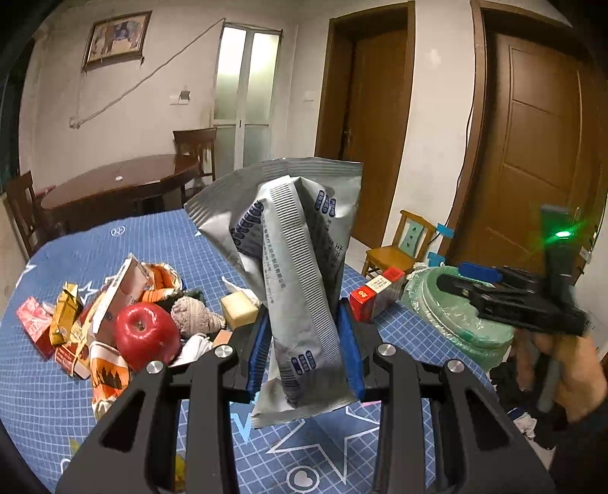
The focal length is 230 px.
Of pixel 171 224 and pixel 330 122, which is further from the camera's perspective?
pixel 330 122

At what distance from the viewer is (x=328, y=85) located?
1.699m

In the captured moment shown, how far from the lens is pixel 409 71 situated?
108.2 cm

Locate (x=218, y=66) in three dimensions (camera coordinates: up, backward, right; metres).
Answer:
(1.734, -1.551, -0.818)

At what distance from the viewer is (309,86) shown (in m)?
1.859

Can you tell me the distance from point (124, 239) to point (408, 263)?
4.666 feet

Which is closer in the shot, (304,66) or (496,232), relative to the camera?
(496,232)

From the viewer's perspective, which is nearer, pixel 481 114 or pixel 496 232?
pixel 481 114

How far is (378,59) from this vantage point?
1444 millimetres

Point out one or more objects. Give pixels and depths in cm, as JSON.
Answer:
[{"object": "crumpled silver wrapper", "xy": [289, 266], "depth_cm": 9.4}, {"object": "blue bedspread", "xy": [160, 243], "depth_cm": 41.1}]

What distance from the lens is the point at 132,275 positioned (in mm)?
230

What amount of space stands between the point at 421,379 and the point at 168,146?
2275mm

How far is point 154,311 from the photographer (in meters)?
0.194

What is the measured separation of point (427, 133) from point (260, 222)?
1494 mm

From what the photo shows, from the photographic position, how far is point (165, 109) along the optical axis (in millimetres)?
1486

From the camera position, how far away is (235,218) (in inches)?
3.85

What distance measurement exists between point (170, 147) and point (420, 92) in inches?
79.66

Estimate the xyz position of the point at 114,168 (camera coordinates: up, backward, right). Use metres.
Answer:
(0.581, -1.143, -1.336)
